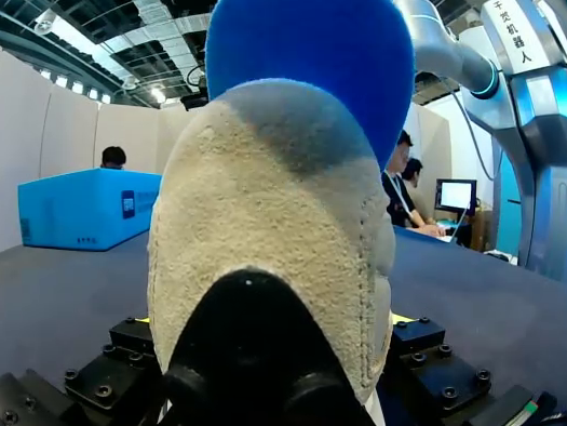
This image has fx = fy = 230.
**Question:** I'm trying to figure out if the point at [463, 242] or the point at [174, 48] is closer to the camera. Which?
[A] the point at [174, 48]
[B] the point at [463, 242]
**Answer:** B

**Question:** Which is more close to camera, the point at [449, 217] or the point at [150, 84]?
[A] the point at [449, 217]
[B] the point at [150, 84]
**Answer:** A

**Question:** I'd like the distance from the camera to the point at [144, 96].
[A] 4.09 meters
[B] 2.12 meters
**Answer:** A

